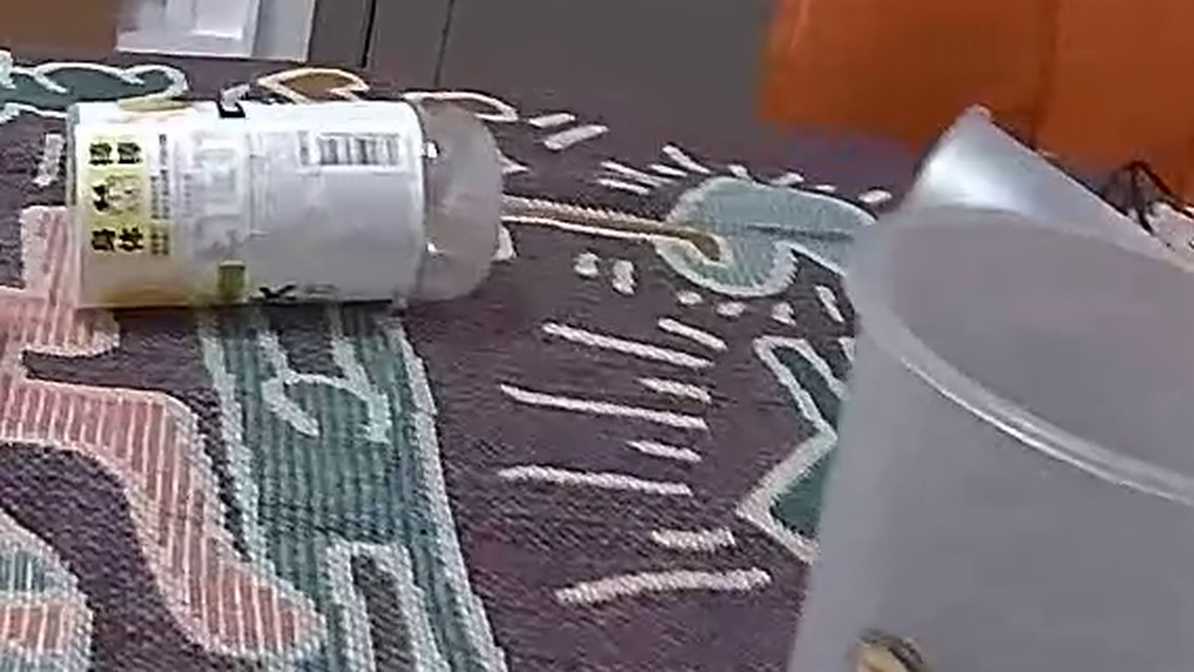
To reach the patterned cloth at (382, 635) in this image, which way should the labelled bottle at (219, 200) go vertically?
=> Down
State which way the patterned cloth at (382, 635) must move sideways for it to be horizontally centred in the photo.
=> Right
Is the labelled bottle at (219, 200) narrower than 3 cm or not? (Y/N)
=> N
Keeping the camera still, which direction would the labelled bottle at (219, 200) have to move to be centred left-to-right in the image? Answer left or right.
=> Right
